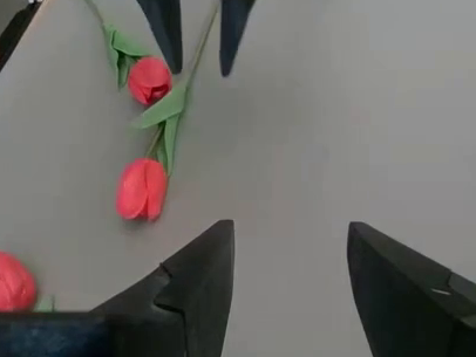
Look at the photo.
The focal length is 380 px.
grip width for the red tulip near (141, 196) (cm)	3
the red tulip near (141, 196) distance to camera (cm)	25
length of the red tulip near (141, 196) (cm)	4
